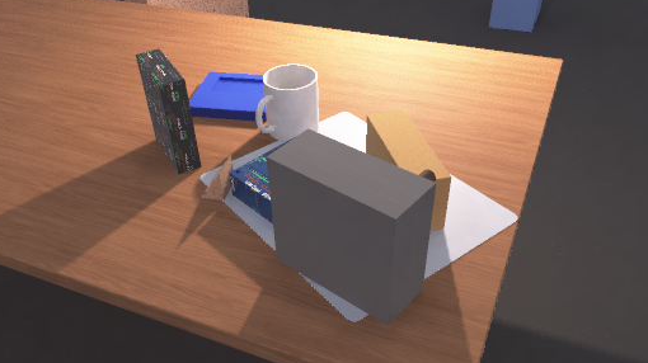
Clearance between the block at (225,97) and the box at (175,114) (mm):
56
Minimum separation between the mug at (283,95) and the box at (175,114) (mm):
104
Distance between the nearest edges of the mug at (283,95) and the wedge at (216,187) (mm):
96
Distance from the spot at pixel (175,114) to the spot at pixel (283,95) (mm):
177
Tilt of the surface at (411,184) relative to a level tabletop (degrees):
0
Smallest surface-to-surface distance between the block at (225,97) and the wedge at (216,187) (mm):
177
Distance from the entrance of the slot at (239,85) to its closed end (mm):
6
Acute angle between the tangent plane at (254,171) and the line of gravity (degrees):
90
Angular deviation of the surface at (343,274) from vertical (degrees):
0
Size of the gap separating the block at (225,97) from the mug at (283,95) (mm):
10
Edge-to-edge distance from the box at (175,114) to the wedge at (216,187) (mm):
40
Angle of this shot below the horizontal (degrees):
37
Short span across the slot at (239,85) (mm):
55
